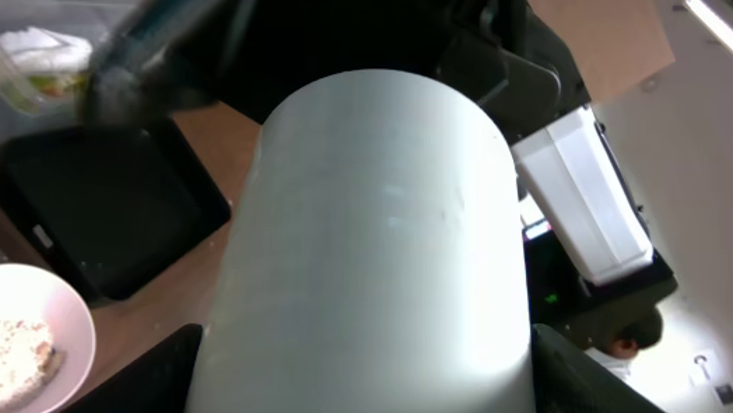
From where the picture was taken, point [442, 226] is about 8.6 centimetres away.
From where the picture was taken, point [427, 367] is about 7.1 centimetres away.
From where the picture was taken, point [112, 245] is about 50.9 centimetres away.
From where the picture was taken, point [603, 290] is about 37.5 centimetres away.
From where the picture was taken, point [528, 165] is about 29.0 centimetres away.
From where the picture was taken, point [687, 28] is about 301.0 centimetres away.
